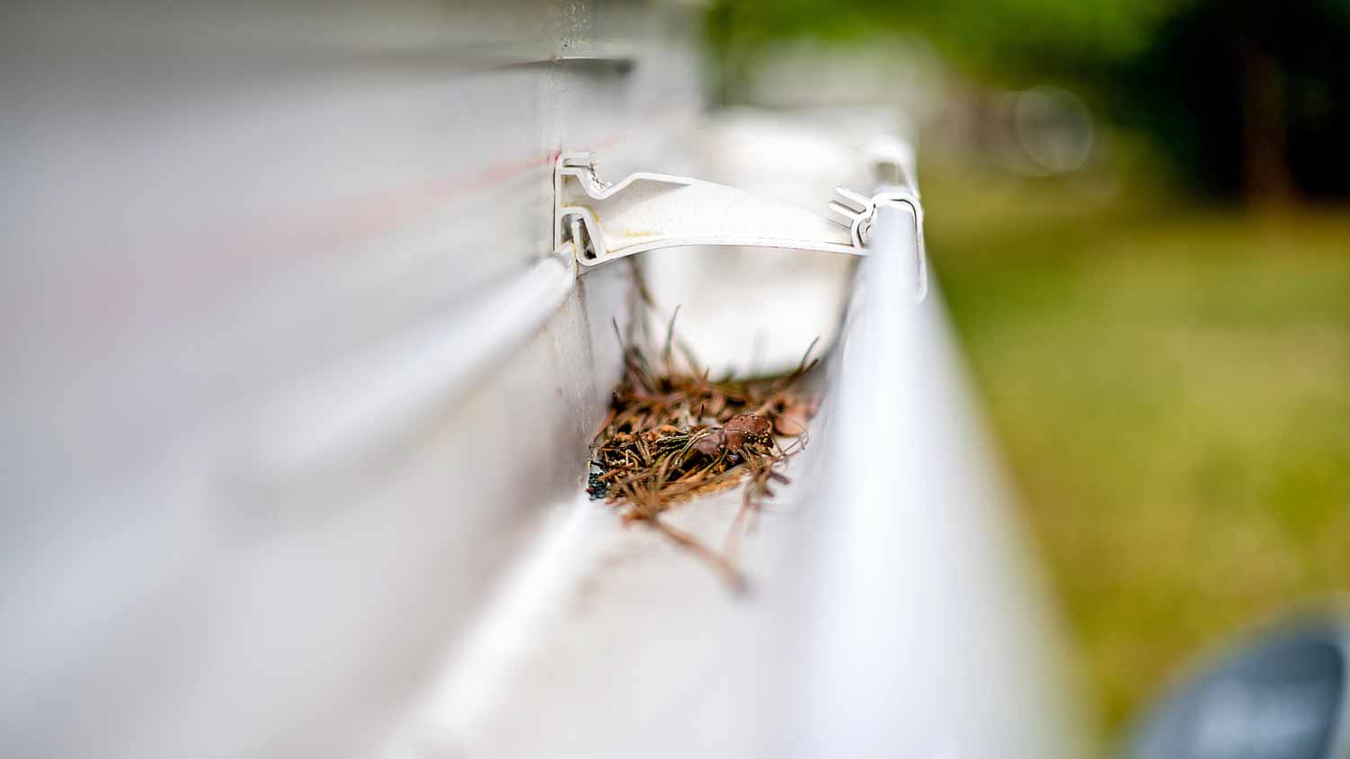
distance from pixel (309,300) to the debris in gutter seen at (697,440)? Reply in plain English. Around 0.181 meters, point to point.
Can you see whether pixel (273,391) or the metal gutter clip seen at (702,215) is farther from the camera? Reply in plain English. Farther: the metal gutter clip seen at (702,215)
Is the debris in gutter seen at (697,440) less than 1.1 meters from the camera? yes
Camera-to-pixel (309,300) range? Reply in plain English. It's roughly 0.382 meters from the lens.
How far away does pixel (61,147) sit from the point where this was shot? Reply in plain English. Pixel (61,147) sits about 0.324 meters away.
